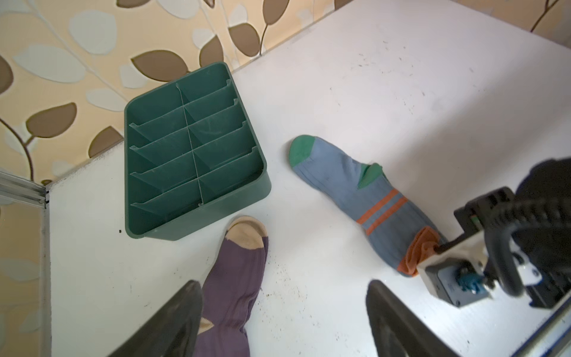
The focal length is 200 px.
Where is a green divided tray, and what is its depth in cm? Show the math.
Location: (199, 180)
Edge pixels: (125, 180), (251, 128)
Size in the image = √((251 − 125)² + (180 − 128)²) = 136 px
Actual size ≈ 23.3 cm
Depth = focal length × actual size / size in the image = 200 × 23.3 / 136 = 34.3 cm
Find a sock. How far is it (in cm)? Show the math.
Location: (355, 184)
Edge pixels: (347, 214), (385, 175)
Size in the image = √((385 − 347)² + (214 − 175)²) = 54 px
Actual size ≈ 9.2 cm
Depth = focal length × actual size / size in the image = 200 × 9.2 / 54 = 34.1 cm
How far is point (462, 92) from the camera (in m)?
0.403
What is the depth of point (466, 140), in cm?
36.1
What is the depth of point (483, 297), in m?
0.175
